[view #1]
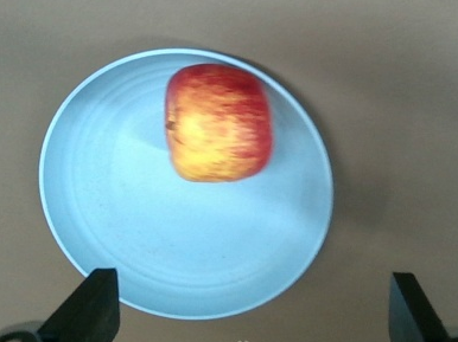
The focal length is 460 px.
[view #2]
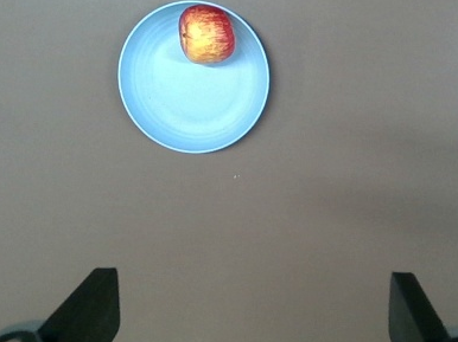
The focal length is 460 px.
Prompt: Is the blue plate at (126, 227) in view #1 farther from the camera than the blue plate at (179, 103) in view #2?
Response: No

